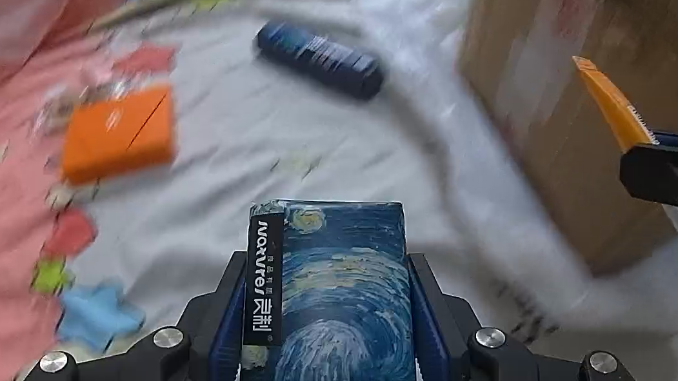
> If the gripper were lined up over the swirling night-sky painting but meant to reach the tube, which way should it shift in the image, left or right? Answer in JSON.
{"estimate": "right"}
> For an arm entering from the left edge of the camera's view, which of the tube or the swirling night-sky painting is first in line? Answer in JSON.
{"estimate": "the swirling night-sky painting"}
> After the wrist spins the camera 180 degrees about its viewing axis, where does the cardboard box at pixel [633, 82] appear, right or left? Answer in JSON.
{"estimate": "left"}
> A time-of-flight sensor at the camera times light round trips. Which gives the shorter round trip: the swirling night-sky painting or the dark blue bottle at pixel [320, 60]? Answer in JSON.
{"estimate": "the swirling night-sky painting"}
